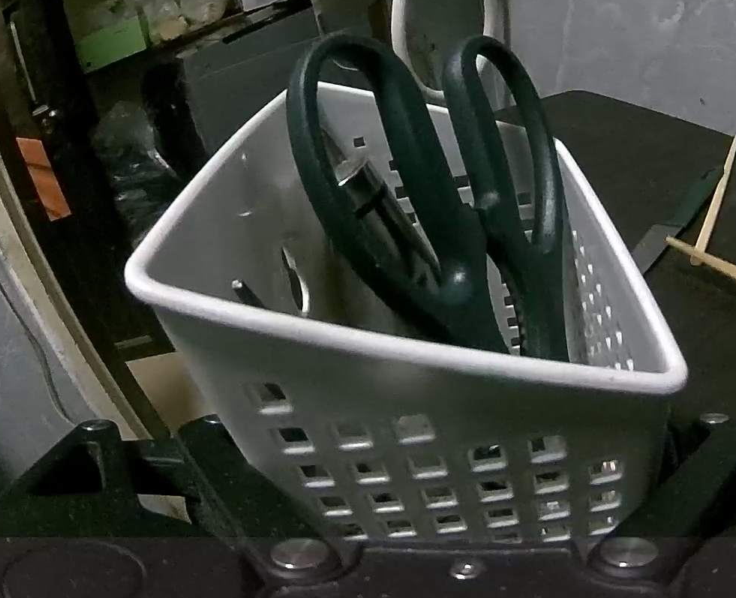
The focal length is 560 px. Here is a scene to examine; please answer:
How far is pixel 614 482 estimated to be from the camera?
8.9cm

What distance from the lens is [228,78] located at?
1.096 metres

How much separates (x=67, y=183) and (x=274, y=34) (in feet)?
2.602

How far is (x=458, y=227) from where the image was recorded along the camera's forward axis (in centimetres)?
12.2

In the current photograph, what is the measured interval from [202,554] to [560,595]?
0.042 m

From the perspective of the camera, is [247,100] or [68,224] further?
[68,224]

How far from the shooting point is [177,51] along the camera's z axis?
171.2 cm

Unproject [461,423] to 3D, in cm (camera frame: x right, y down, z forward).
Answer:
(1.4, 2.0, 8.6)

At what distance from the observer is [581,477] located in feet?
0.296

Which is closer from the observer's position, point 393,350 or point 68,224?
point 393,350

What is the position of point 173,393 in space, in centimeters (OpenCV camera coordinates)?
(-56.2, 27.2, 152.8)

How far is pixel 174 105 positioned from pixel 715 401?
5.725 feet

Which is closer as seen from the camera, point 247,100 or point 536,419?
point 536,419

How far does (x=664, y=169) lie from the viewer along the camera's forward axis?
0.429 metres

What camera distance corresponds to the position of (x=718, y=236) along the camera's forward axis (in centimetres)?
33.2

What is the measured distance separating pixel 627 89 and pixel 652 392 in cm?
62.4

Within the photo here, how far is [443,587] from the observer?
0.186ft
